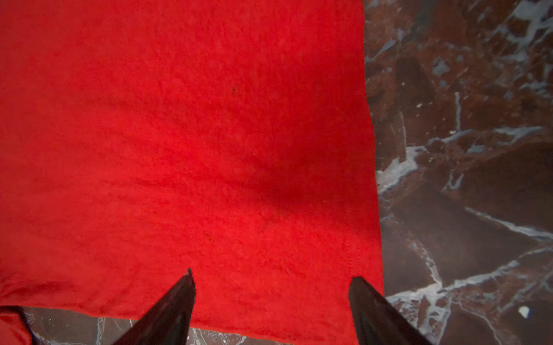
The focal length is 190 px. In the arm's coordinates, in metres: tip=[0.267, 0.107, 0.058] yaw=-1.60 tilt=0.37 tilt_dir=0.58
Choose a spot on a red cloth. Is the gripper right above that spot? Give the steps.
Red cloth: at (179, 119)
Where the gripper would land: (282, 236)
Error right in the picture ≈ -0.074 m
Error up in the picture ≈ 0.078 m
Picture right, in the arm's axes = (cos(yaw), sin(yaw)) = (cos(-1.60), sin(-1.60)) = (-0.029, -1.000)
Picture up, in the arm's axes = (-sin(yaw), cos(yaw)) = (1.000, -0.029)
Move = error right × picture right + error up × picture up = -0.074 × (-0.029, -1.000) + 0.078 × (1.000, -0.029) = (0.080, 0.072) m
Goal = tip + move = (0.267, 0.107) + (0.080, 0.072) = (0.347, 0.179) m
Length of the move = √(0.080² + 0.072²) = 0.108 m
Lined up (within 0.02 m)? 0.108 ≥ 0.02, so no
